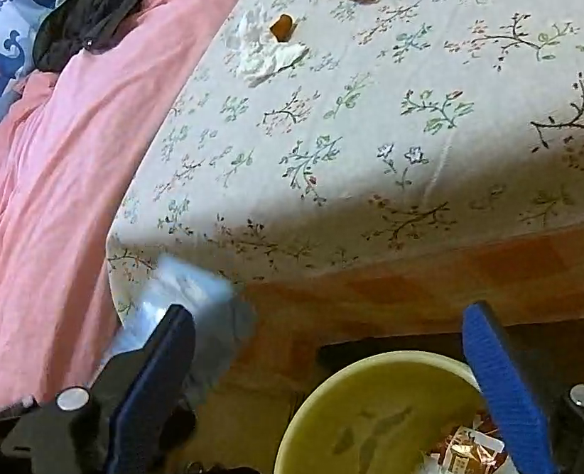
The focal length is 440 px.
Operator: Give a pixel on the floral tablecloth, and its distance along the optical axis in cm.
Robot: (470, 77), 21 centimetres
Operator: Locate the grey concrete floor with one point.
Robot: I'd need a view that shows the grey concrete floor, and this one doesn't.
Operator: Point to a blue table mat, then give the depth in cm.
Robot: I can't find the blue table mat in this picture.
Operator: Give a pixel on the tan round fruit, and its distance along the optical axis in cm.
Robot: I don't see a tan round fruit.
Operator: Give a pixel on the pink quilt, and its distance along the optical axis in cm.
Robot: (58, 164), 50 centimetres
